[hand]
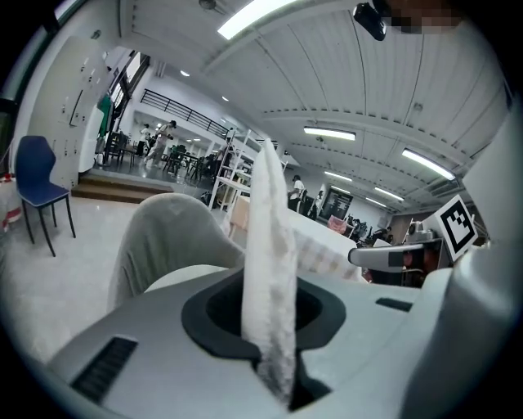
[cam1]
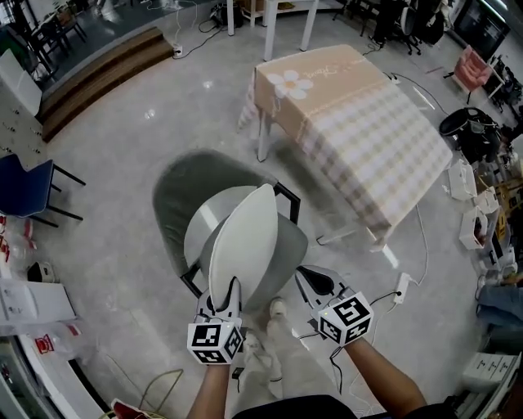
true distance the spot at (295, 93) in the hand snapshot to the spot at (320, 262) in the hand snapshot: 2.86 m
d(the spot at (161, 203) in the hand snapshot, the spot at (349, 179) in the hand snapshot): 5.74 m
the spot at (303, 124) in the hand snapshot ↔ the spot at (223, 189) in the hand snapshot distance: 2.66 m
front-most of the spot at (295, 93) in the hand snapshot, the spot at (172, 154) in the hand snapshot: The spot at (295, 93) in the hand snapshot
